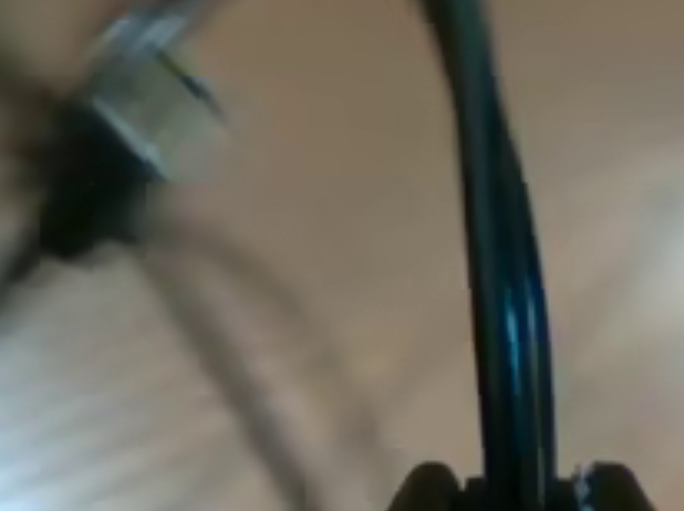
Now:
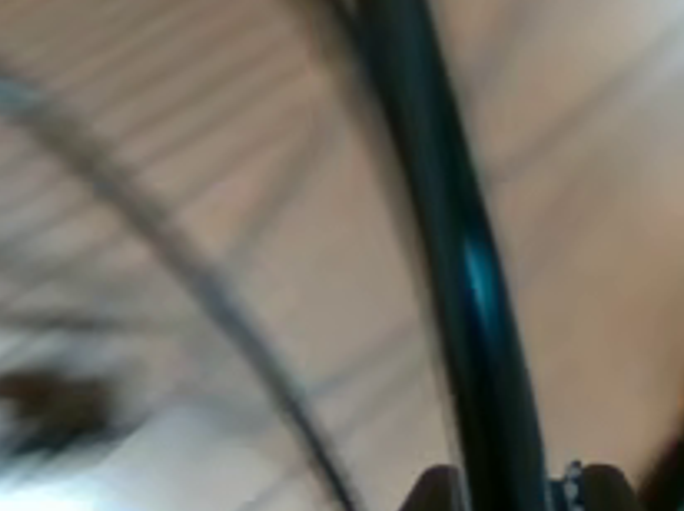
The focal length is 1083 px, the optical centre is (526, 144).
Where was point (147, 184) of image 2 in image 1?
[314, 329]
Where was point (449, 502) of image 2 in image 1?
on the gripper
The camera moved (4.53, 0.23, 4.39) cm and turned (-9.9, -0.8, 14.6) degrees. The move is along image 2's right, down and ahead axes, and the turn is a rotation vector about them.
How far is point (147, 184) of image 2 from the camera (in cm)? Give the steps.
Same point in image 1: (314, 329)
Lens distortion: small
Corrected for the turn = (314, 329) rotated by (9.9, 0.8, -14.6) degrees = (362, 186)
Disparity in x = 362 - 147 = 215 px
Pixels from centre = 362 - 526 = -164 px
Depth = (focal length * move right - pixels from centre * move ahead) / disparity = (1083 * 4.53 - (-164) * 4.39) / 215 = (4905.99 - (-719.96)) / 215 = 5625.95 / 215 = 26.2 cm
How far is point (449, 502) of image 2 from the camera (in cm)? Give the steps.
Same point in image 1: it moves with the camera, so can't triangulate
Depth by eye: about 8.3 cm
